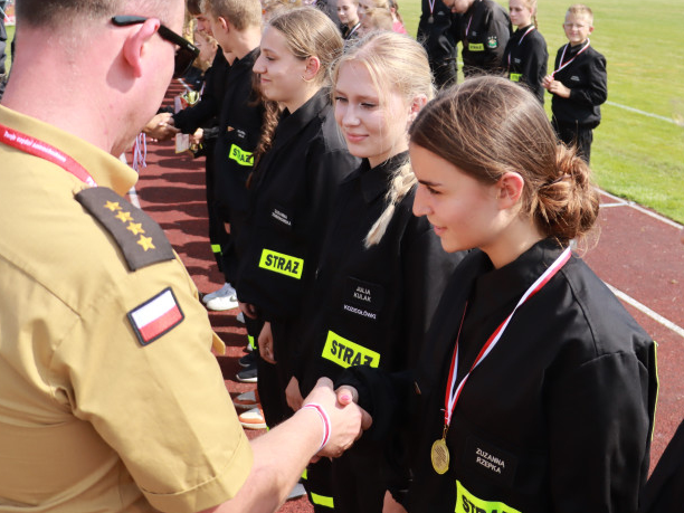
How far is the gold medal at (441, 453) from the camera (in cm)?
223.2
